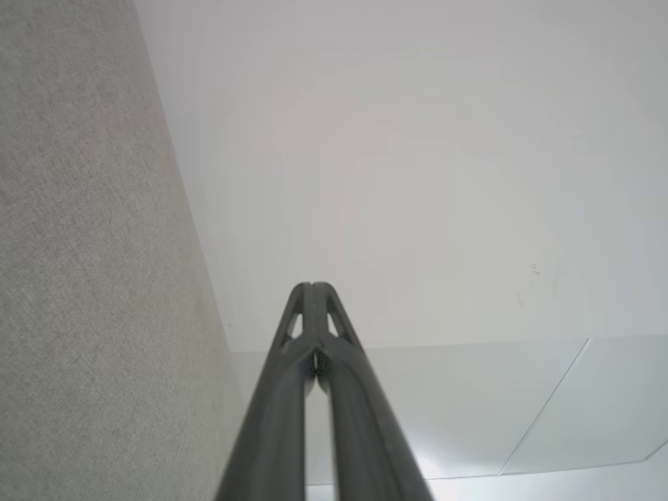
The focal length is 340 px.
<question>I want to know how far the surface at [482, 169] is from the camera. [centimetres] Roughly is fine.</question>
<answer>52 cm</answer>
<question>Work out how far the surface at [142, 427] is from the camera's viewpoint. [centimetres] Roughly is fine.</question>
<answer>26 cm</answer>
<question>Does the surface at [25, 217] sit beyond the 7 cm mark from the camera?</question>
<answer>yes</answer>
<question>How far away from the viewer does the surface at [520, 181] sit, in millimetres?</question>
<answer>531 mm</answer>
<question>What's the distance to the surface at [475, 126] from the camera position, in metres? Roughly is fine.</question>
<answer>0.48 m</answer>
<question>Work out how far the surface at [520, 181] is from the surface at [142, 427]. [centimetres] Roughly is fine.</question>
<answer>57 cm</answer>
